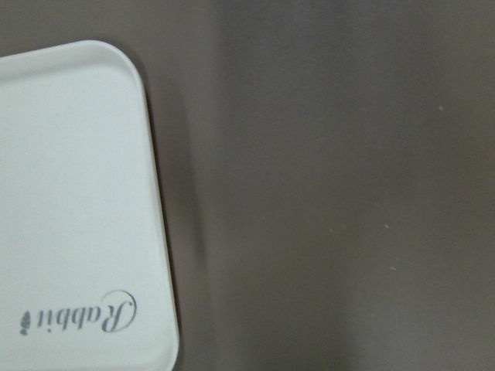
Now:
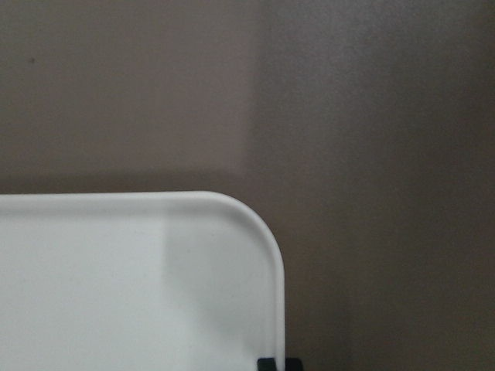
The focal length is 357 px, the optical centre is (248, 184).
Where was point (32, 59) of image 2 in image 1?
out of view
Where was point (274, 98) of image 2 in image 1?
out of view
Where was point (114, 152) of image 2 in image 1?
out of view
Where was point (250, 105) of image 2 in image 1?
out of view
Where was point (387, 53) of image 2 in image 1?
out of view
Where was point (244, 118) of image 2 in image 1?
out of view
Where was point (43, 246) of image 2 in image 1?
out of view
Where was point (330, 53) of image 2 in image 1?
out of view
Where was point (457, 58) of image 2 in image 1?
out of view
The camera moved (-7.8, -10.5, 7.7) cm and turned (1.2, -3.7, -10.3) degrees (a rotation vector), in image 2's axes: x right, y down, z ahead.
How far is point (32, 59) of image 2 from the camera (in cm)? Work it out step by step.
In image 1: out of view, so can't triangulate
Depth by eye ≈ 19.0 cm
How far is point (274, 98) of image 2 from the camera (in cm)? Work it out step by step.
In image 1: out of view, so can't triangulate
Depth by eye ≈ 16.3 cm
